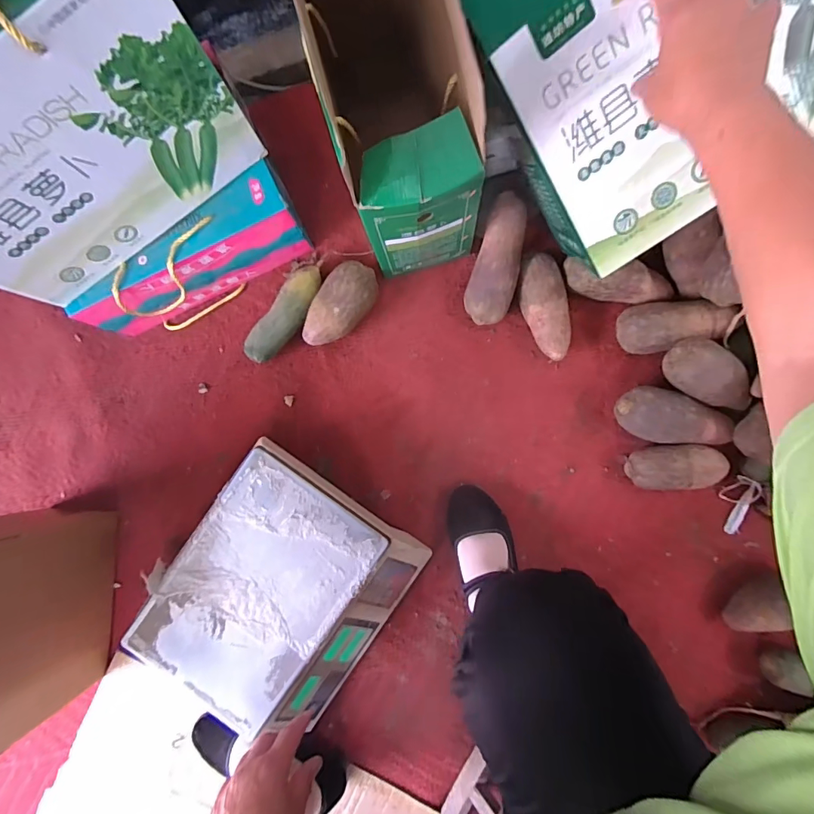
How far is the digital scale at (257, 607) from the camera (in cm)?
65.0
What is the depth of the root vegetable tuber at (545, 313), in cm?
67.0
